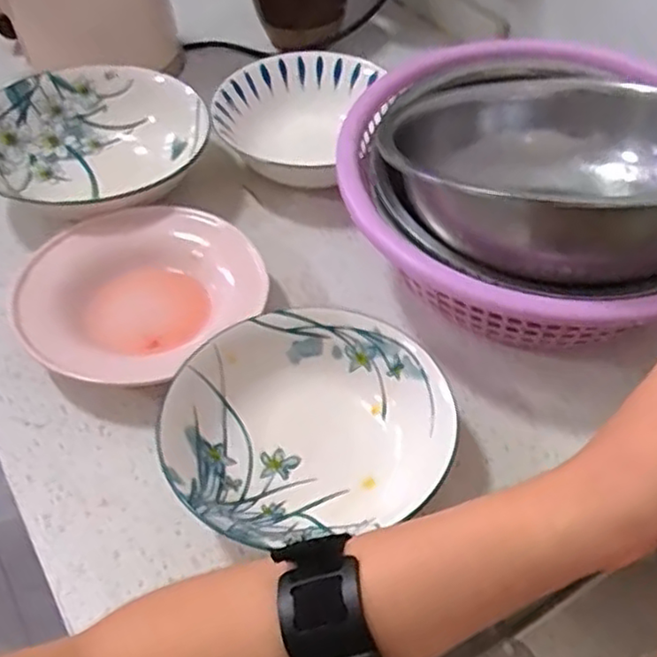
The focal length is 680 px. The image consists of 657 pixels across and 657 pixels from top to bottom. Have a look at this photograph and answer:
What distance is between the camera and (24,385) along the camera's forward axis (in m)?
0.488

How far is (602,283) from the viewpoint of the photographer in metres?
0.426

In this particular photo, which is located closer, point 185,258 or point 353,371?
point 353,371

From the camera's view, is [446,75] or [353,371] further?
[446,75]

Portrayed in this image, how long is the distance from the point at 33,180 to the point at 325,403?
0.350m

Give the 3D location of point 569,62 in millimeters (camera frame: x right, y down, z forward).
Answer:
(196, -213, 561)

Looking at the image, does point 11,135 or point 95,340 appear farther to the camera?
point 11,135

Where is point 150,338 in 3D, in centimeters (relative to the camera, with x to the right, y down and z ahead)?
(-12.6, 0.9, 50.2)

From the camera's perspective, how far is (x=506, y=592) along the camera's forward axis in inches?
10.42

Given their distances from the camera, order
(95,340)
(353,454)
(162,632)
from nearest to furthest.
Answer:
(162,632)
(353,454)
(95,340)

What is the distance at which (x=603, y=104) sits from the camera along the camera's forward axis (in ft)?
1.738

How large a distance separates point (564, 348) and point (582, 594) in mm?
232

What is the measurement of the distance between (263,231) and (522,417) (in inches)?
11.09

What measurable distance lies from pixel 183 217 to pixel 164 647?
34.8cm

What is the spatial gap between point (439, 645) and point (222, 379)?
0.772 feet

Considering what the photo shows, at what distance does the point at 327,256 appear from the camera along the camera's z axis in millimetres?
570

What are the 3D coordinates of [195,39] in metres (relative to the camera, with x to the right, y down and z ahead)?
(-0.148, -0.325, 0.822)

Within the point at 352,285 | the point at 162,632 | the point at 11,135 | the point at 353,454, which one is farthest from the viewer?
the point at 11,135

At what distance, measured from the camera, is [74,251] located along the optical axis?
54.0cm

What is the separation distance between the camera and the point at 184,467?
39.6cm

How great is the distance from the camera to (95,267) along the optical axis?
534 mm

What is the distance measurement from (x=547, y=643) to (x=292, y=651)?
35.3cm

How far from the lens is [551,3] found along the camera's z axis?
65.2cm
